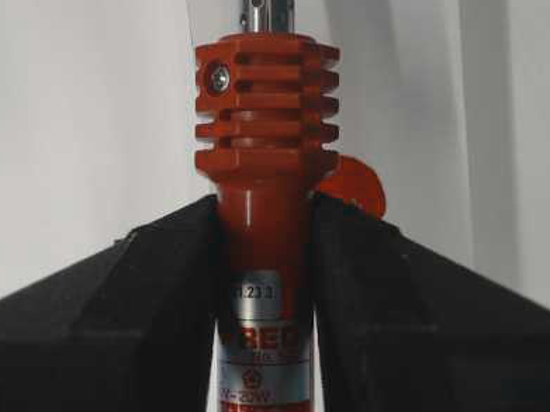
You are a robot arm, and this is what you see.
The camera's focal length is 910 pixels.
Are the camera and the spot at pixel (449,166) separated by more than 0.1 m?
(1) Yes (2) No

1

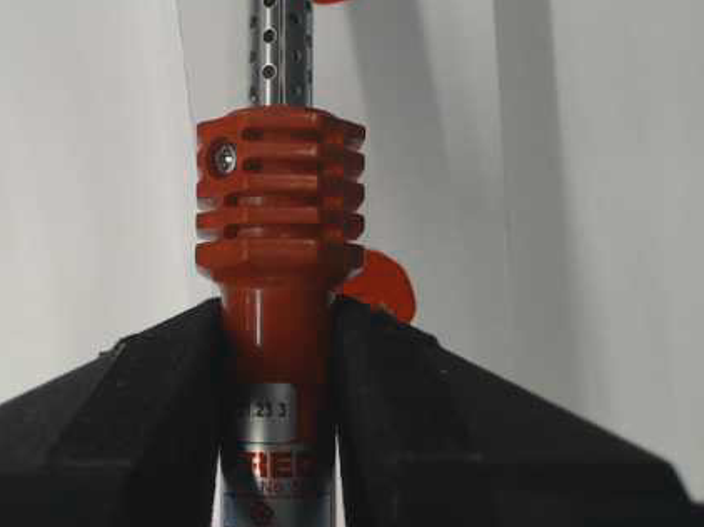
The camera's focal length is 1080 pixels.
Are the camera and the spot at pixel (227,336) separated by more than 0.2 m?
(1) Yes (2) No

2

